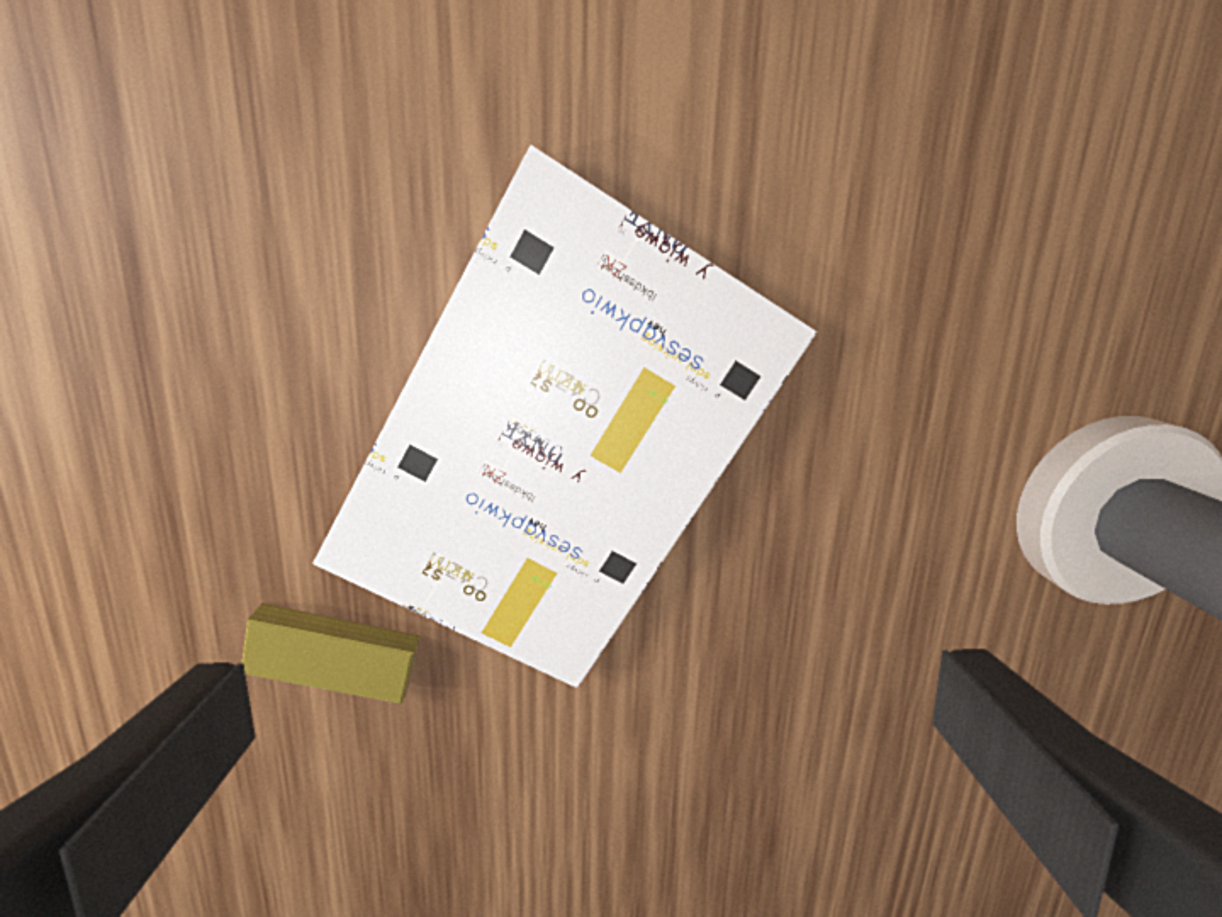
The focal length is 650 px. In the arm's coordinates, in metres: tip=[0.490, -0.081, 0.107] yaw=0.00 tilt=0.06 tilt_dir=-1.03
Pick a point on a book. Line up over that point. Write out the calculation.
Book: at (560, 425)
Going straight down, the gripper lands at: (581, 420)
Error right in the picture ~ -0.008 m
Error up in the picture ~ -0.002 m
Picture right, in the arm's axes = (cos(yaw), sin(yaw)) = (cos(0.00), sin(0.00)) = (1.000, 0.000)
Picture up, in the arm's axes = (-sin(yaw), cos(yaw)) = (0.000, 1.000)
Move = error right * picture right + error up * picture up = -0.008 * (1.000, 0.000) + (-0.002) * (0.000, 1.000) = (-0.008, -0.002) m
Target = tip + move = (0.490, -0.081) + (-0.008, -0.002) = (0.482, -0.083) m
Distance to move = sqrt((-0.008)**2 + (-0.002)**2) = 0.008 m
Lined up before the move (within 0.02 m)? 0.008 < 0.02, so yes
